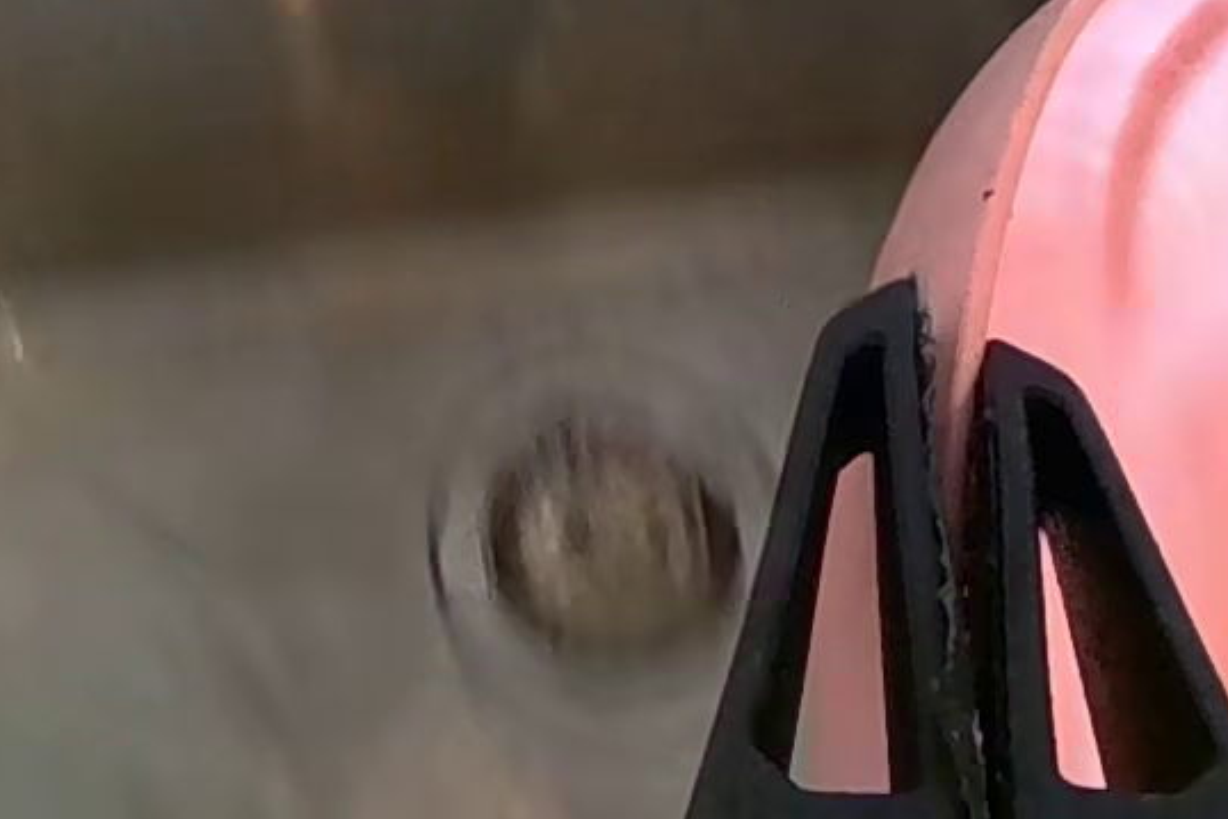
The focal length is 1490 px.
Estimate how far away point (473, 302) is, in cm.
47.1
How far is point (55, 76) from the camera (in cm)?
32.8
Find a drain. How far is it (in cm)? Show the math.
Position in the image: (612, 528)
Edge pixels: (610, 420), (610, 658)
Apparent size = 658 - 420 = 238 px
Real size ~ 7.7 cm
Distance = focal length * real size / apparent size = 1490 * 7.7 / 238 = 48.2 cm
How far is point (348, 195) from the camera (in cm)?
41.0
